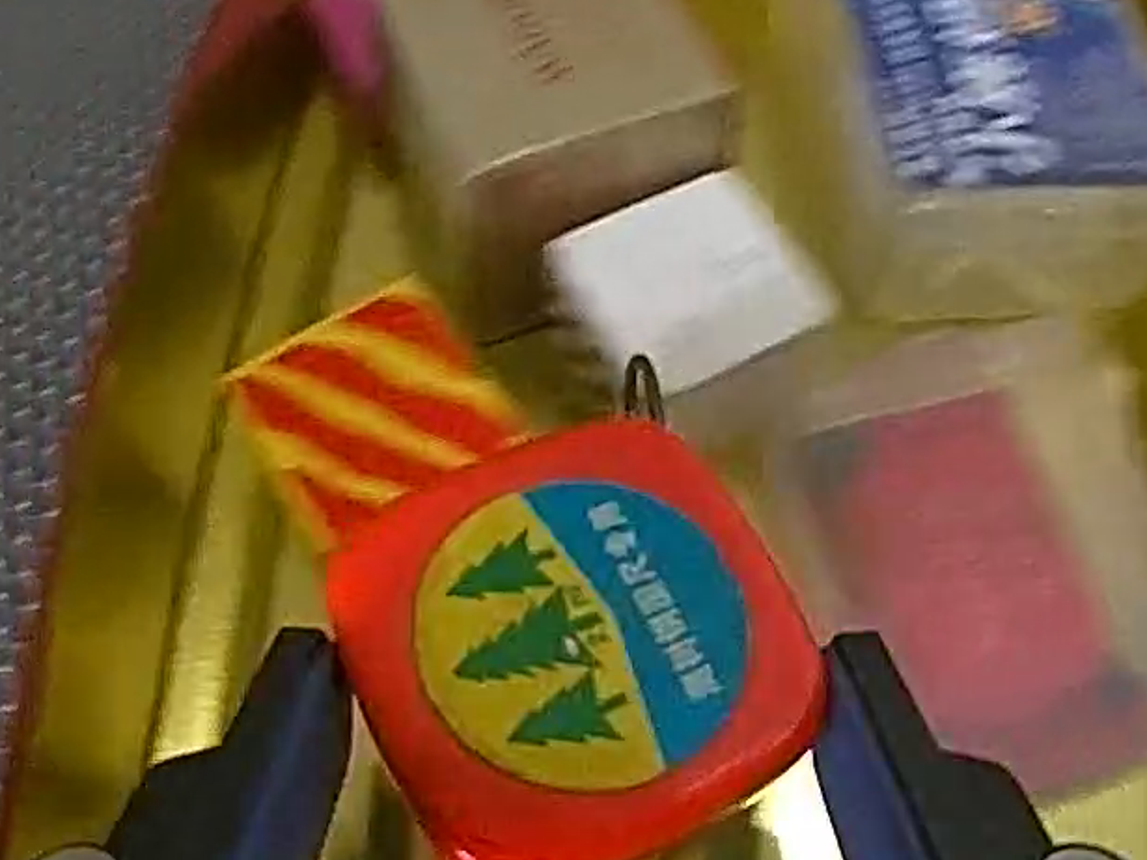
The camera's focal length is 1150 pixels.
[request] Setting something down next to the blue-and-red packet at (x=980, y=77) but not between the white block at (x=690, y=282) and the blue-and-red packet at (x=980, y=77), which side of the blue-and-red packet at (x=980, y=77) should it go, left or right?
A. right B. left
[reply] A. right
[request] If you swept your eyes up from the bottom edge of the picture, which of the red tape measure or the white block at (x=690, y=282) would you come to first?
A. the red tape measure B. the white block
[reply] A. the red tape measure
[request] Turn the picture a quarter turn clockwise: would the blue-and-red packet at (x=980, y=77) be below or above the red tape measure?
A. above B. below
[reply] B. below
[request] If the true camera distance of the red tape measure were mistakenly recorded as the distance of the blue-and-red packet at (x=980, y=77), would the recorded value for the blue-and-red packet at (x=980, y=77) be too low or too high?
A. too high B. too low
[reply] B. too low
